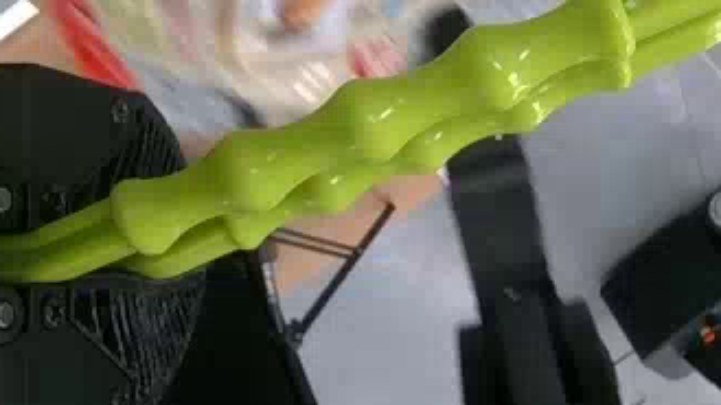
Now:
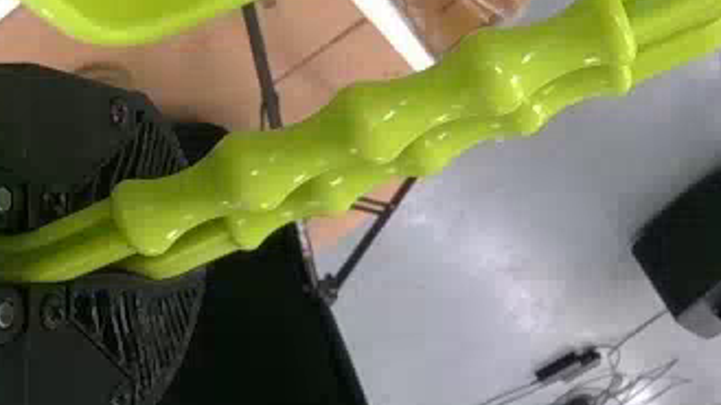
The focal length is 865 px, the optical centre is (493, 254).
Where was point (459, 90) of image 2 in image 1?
moved
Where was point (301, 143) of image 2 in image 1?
moved
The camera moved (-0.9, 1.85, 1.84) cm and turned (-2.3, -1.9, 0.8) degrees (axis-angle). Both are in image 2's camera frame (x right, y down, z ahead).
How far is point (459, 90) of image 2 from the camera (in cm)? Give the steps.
In image 1: it moved, so can't triangulate
Depth by eye ≈ 14.4 cm
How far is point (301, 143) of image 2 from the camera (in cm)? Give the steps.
In image 1: it moved, so can't triangulate
Depth by eye ≈ 14.9 cm
